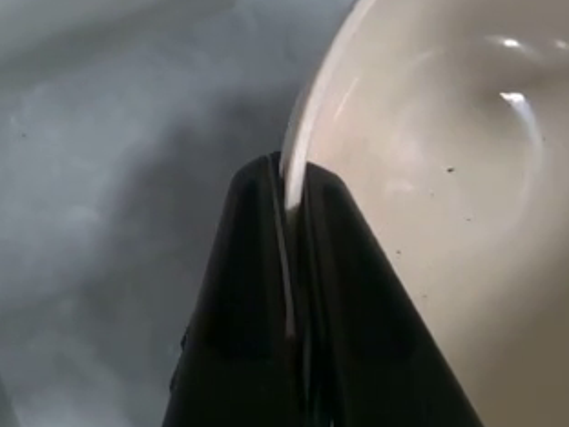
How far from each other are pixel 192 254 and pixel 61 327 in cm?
18.0

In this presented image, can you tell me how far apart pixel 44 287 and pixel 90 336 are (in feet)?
0.265

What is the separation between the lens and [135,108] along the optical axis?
0.712 m

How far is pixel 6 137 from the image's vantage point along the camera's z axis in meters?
0.690

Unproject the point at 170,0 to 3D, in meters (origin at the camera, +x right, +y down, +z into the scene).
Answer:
(-0.103, -0.190, 0.526)

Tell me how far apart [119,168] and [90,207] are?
0.058 metres

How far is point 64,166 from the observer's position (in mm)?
700

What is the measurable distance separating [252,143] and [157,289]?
0.212 metres

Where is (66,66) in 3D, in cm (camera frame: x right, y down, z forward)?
(-22.4, -15.0, 59.4)

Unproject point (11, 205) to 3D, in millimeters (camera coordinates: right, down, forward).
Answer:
(-327, -10, 691)

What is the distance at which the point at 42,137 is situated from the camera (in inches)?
27.40

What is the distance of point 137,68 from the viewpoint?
28.05 inches

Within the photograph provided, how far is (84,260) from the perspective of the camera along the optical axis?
2.307 feet

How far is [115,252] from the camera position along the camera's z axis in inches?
27.89

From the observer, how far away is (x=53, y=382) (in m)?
0.699

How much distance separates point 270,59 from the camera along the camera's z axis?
0.732 meters

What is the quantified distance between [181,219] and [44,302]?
0.191m

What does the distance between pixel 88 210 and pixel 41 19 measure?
11.88 inches
